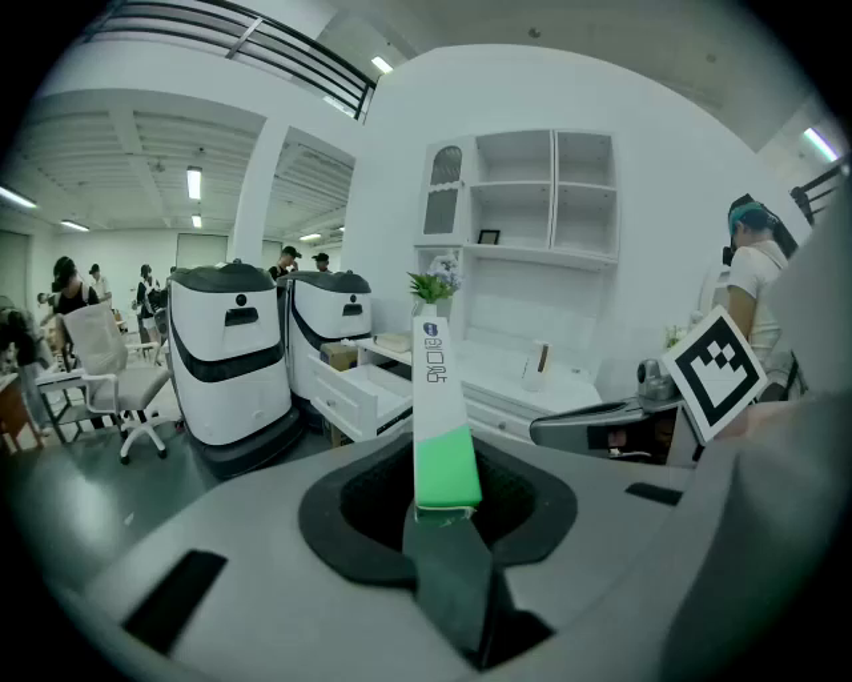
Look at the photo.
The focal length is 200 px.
Query: Locate any box with one point.
Result: (441,414)
Query: Point to the open white drawer, then give the depth in centimetres.
Result: (369,394), 51.6 cm
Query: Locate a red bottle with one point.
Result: not in frame
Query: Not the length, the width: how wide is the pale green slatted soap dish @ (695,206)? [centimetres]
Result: no pale green slatted soap dish in this image
